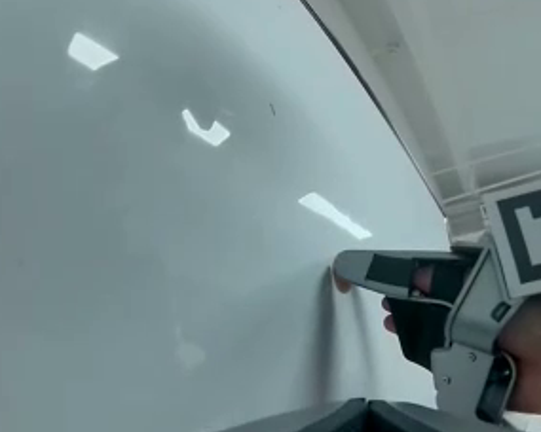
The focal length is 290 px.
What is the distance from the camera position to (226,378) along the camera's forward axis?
5.70 inches

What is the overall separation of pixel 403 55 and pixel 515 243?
8.306ft

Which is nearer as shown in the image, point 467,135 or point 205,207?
point 205,207

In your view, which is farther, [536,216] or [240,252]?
[240,252]

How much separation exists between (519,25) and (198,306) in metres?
2.74

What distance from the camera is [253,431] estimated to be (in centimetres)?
7.3

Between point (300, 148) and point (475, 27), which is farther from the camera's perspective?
point (475, 27)

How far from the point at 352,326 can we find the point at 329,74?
32.2 cm

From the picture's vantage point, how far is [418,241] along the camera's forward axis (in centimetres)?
49.0

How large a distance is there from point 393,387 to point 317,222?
8.24 inches

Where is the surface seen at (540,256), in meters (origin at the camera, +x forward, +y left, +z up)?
(0.100, -0.132, -0.017)

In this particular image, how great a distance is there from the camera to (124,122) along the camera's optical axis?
151mm

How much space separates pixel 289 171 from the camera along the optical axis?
9.61 inches

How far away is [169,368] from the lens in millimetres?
127

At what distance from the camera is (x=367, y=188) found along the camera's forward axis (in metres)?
0.36

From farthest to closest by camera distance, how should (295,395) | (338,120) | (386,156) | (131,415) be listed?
(386,156)
(338,120)
(295,395)
(131,415)

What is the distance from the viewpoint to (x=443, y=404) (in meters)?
0.13

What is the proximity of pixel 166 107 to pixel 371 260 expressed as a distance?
166 millimetres

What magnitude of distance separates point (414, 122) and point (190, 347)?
303.1 centimetres

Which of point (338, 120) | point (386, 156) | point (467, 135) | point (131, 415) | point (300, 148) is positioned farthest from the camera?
point (467, 135)

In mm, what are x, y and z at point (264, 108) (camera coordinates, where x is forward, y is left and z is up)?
(242, 7, 89)

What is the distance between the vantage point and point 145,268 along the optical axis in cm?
13.8

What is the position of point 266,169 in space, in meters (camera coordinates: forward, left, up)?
(0.223, 0.003, 0.035)
